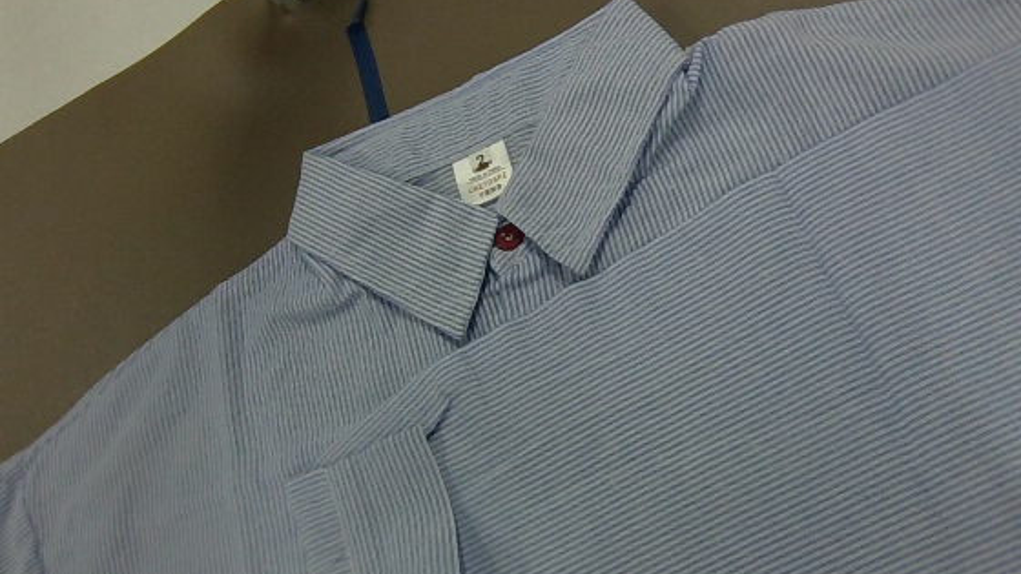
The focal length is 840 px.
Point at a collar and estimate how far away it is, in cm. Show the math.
Location: (573, 104)
Edge pixels: (338, 268), (658, 106)
Size in the image = sqrt((658 - 338)^2 + (268 - 106)^2) = 359 px
Actual size: about 15.5 cm
Distance = focal length * actual size / size in the image = 840 * 15.5 / 359 = 36.3 cm
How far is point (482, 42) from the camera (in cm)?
39.0
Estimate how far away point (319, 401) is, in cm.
36.2
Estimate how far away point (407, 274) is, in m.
0.361
